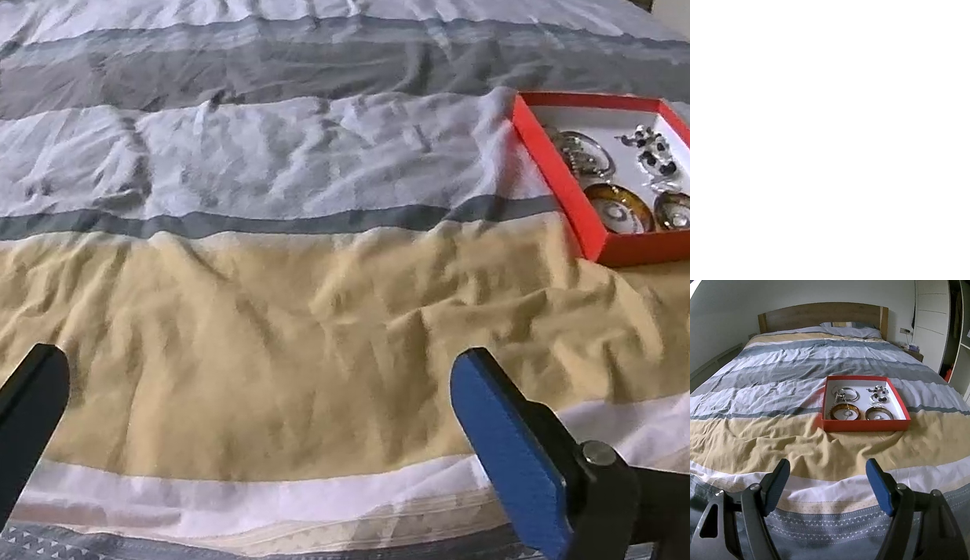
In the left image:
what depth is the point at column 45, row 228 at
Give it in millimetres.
About 317 millimetres.
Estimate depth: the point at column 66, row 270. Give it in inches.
I'd say 11.6 inches.
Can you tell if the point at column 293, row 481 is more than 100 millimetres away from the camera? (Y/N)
Y
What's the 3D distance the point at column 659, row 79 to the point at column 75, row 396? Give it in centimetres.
~80.1 centimetres
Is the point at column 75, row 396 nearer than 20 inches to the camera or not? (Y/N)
Y
